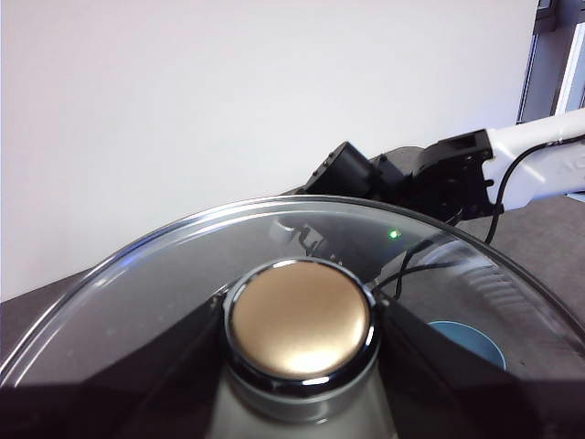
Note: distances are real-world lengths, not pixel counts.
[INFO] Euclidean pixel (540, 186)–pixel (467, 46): 1090 mm
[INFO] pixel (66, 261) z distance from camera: 820 mm
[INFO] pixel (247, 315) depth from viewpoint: 105 mm
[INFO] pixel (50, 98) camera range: 691 mm
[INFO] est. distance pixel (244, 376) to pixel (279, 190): 987 mm
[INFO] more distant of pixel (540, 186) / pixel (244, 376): Pixel (540, 186)
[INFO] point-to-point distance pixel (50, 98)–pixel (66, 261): 314 mm
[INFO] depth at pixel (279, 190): 1075 mm
